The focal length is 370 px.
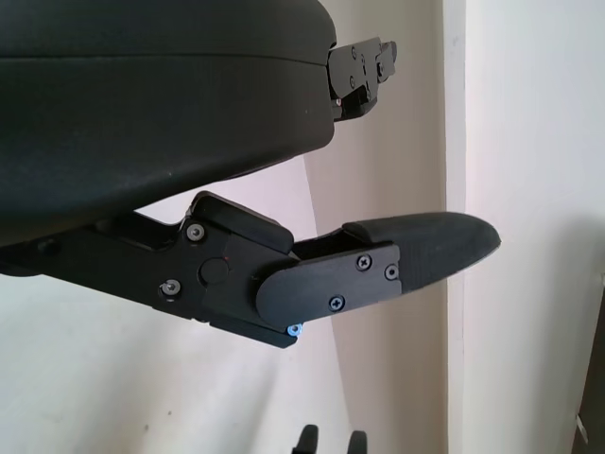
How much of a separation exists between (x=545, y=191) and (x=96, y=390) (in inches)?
22.09

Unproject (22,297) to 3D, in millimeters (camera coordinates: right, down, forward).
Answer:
(-134, 35, 175)

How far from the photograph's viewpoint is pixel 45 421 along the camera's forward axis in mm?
182

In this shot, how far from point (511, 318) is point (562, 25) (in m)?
0.426

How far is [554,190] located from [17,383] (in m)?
0.597

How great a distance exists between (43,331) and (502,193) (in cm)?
53.9

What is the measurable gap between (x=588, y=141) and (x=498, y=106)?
4.98 inches

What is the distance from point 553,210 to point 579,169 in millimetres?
62

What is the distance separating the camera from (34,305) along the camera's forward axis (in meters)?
0.181

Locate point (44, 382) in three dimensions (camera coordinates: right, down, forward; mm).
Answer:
(-128, 79, 182)

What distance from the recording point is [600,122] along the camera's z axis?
46.4 cm

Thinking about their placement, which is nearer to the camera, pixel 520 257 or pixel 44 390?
pixel 44 390

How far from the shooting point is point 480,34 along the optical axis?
0.439 m

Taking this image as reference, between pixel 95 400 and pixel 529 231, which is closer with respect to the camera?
pixel 95 400

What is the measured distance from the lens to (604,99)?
453 millimetres

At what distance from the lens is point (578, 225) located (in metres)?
0.523

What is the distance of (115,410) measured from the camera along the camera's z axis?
0.735 ft

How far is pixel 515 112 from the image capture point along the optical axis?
0.471 m

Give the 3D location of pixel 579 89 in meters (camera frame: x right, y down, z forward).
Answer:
(0.339, -0.164, 0.449)

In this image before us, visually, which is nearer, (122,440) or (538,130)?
(122,440)

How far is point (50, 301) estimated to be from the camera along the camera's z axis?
0.189 metres
